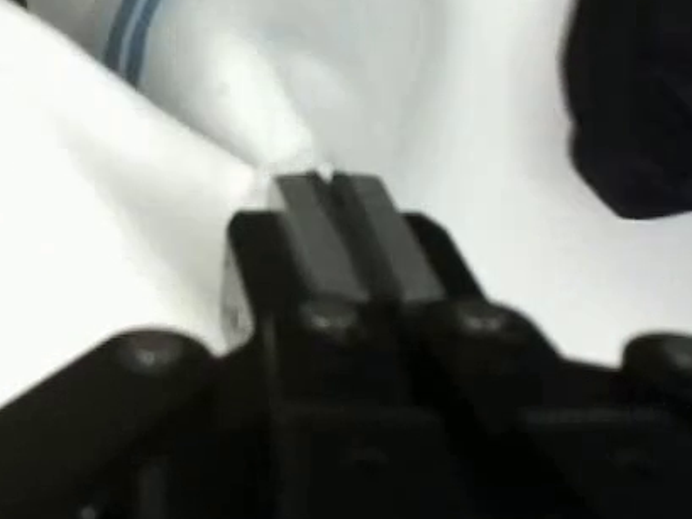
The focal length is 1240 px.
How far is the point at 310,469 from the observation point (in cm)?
10.2

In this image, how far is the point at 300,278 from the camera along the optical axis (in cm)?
14.7

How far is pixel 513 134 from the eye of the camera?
52.5cm

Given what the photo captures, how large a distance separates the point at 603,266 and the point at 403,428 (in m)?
0.45

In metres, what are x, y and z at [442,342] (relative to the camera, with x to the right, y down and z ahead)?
(0.009, 0.008, 0.131)

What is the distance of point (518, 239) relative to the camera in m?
0.54

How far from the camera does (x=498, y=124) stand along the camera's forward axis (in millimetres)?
523

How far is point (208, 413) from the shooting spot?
0.12m

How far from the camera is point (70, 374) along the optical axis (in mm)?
117

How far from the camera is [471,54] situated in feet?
1.68

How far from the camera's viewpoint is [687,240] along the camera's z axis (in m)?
0.54

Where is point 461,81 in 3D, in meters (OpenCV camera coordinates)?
(0.045, -0.072, 0.517)

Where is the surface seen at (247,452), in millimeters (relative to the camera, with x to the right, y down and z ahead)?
(-10, 19, 126)
